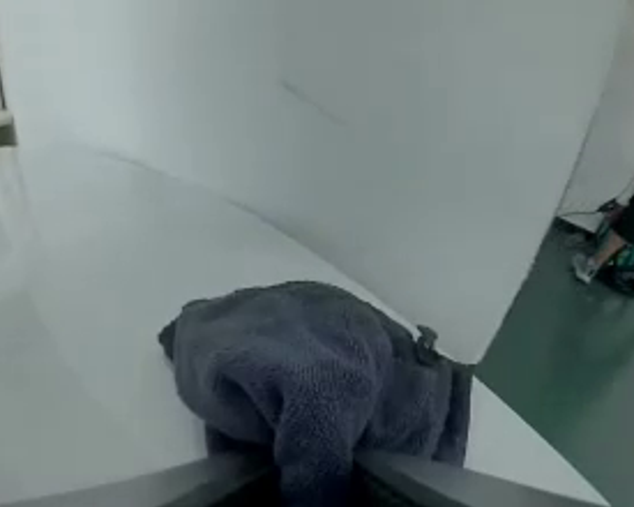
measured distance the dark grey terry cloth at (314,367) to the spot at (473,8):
172 millimetres
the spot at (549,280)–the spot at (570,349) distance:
570 millimetres
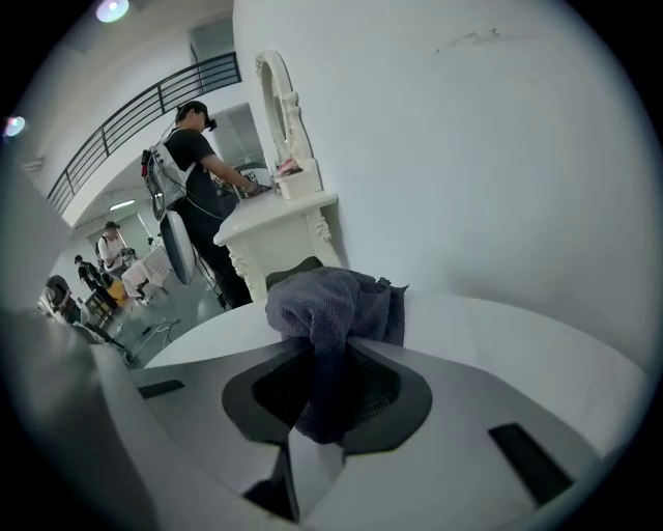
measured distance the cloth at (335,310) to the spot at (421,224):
254 millimetres
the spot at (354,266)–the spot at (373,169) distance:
403 millimetres
